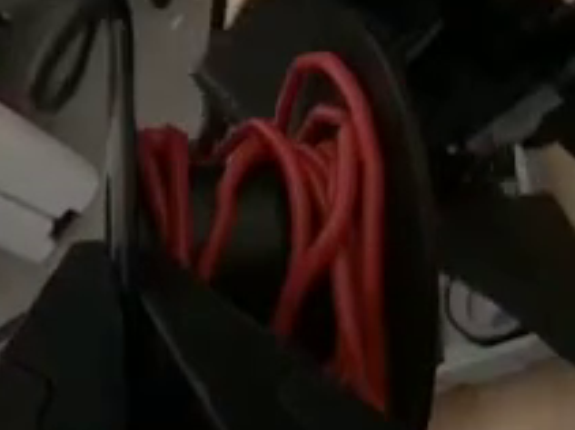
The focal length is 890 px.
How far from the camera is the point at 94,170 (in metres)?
2.686

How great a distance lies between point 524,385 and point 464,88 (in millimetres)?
203

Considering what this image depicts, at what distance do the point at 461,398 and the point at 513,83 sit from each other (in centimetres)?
22.4

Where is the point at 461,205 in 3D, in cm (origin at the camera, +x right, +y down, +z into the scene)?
(4.2, -0.3, 24.0)

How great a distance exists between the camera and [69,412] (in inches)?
2.53

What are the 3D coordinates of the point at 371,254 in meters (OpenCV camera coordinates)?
(0.010, 0.005, 0.125)

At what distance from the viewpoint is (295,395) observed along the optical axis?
0.071m

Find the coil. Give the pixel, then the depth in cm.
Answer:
(292, 194), 12.9 cm

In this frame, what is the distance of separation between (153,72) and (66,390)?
108.19 inches

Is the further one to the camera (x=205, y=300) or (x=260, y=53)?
(x=260, y=53)

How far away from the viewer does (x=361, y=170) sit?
5.02 inches

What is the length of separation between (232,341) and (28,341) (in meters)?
0.018

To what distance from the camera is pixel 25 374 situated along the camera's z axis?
6.9 centimetres

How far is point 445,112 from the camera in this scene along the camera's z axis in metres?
0.242

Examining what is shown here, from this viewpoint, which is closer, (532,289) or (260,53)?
(260,53)

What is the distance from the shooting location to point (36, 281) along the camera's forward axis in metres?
2.656

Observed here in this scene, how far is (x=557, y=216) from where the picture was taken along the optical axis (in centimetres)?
25.6
